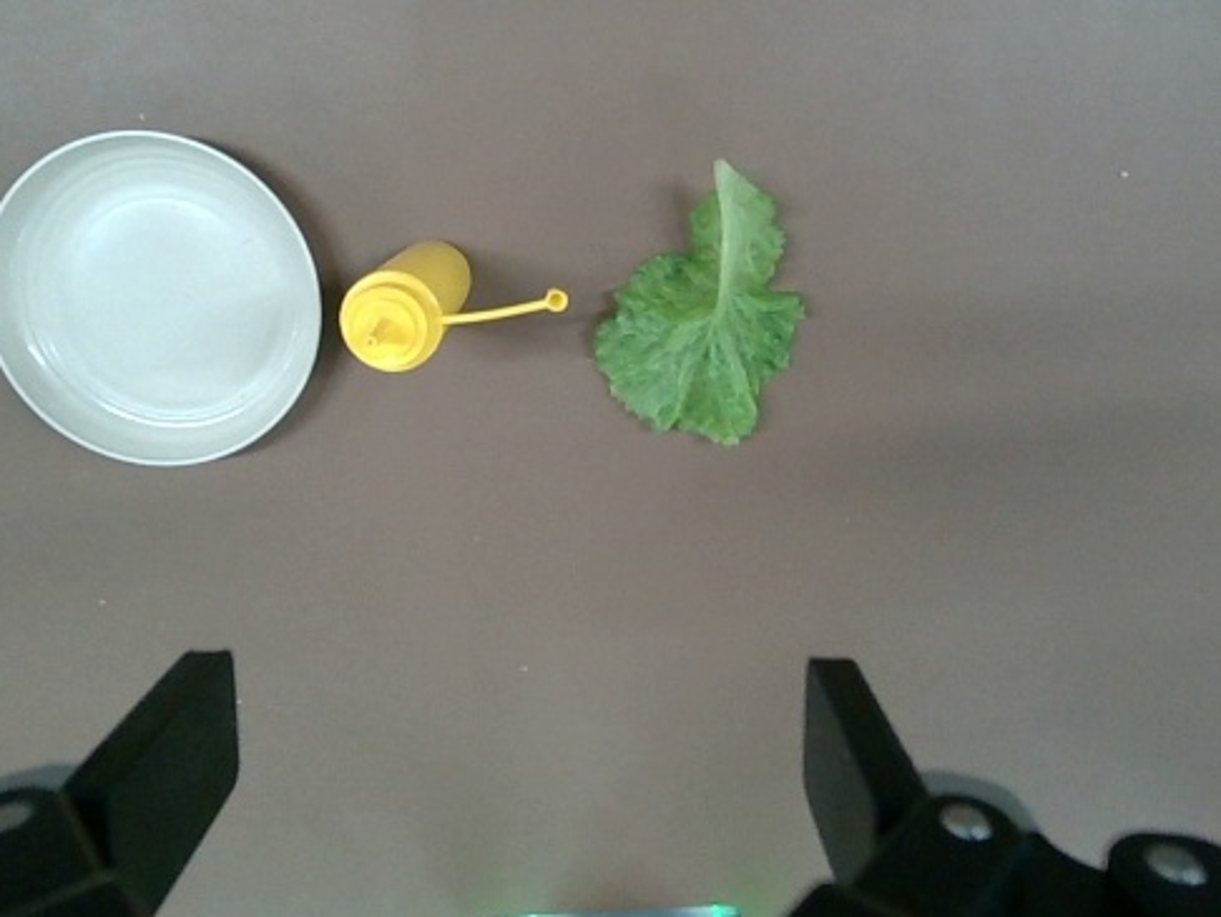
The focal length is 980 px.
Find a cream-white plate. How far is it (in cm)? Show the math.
Location: (146, 297)
Edge pixels: (25, 173), (275, 423)
Size in pixels = √((275 - 25)² + (423 - 173)²) = 354 px
Physical size ≈ 20.0 cm
Distance = focal length · physical size / size in pixels = 980 · 20.0 / 354 = 55.4 cm
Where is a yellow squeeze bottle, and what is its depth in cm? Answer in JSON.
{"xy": [403, 317], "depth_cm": 43.7}
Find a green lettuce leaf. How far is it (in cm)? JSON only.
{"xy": [702, 322], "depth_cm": 57.3}
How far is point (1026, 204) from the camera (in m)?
0.59
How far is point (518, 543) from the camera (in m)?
0.62
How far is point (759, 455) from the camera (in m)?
0.62
